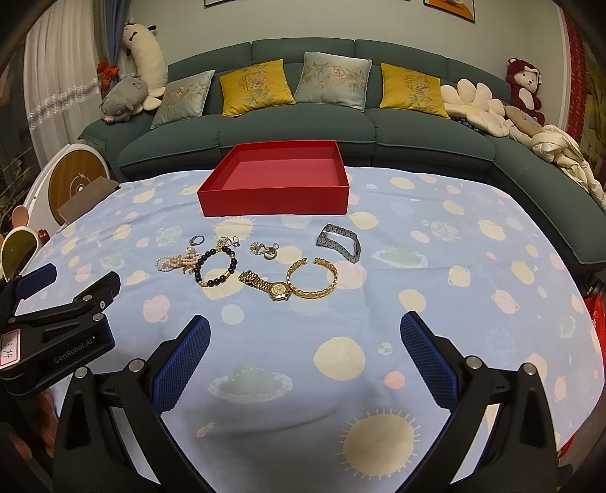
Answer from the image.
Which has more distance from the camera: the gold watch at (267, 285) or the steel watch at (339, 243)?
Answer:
The steel watch
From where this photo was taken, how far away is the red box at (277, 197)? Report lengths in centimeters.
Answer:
34.4 centimeters
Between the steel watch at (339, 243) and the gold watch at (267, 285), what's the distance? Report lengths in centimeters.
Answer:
11.2 centimeters
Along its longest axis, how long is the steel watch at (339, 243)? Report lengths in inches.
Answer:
2.5 inches
